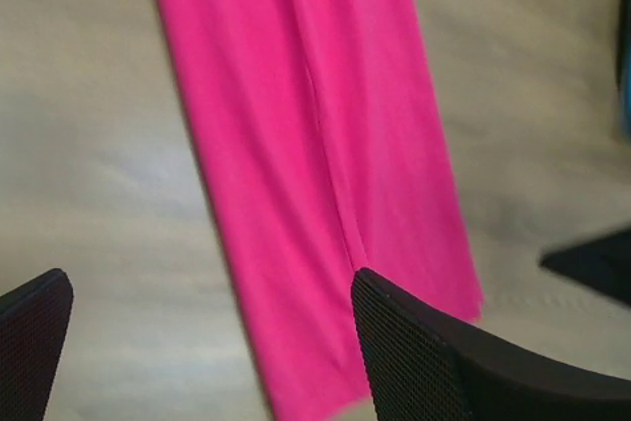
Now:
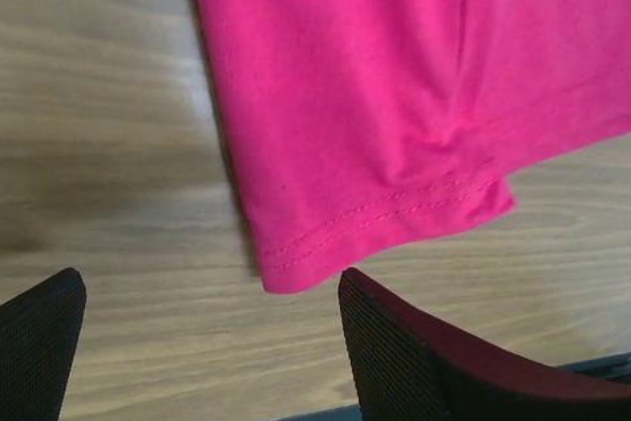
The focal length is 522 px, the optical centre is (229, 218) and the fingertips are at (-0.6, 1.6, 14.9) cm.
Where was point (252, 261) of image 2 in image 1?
out of view
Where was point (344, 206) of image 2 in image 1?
[320, 383]
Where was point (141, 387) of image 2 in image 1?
out of view
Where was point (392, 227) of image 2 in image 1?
[346, 392]
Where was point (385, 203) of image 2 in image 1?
[341, 380]
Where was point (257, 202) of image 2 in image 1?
[274, 386]
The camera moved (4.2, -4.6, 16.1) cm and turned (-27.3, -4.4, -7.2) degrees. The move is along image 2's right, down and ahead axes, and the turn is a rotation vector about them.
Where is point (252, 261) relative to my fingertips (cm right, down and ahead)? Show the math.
Same point in image 1: out of view, so can't triangulate
Depth by eye: about 20.2 cm
Right of the camera = (x - centre x) * depth / focal length = (252 - 229) * 20.2 / 522 = 0.9 cm
Down from the camera = (y - centre y) * depth / focal length = (261 - 218) * 20.2 / 522 = 1.7 cm
From the fingertips = (right, down, depth) - fingertips = (0.9, 1.7, 20.2) - (-0.6, 1.6, 14.9) = (1.5, 0.1, 5.3) cm
Between the fingers? no
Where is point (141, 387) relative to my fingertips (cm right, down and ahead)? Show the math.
Same point in image 1: out of view, so can't triangulate
Depth by eye: about 21.2 cm
Right of the camera = (x - centre x) * depth / focal length = (141 - 229) * 21.2 / 522 = -3.6 cm
Down from the camera = (y - centre y) * depth / focal length = (387 - 218) * 21.2 / 522 = 6.9 cm
From the fingertips = (right, down, depth) - fingertips = (-3.6, 6.9, 21.2) - (-0.6, 1.6, 14.9) = (-3.0, 5.3, 6.3) cm
Between the fingers? no
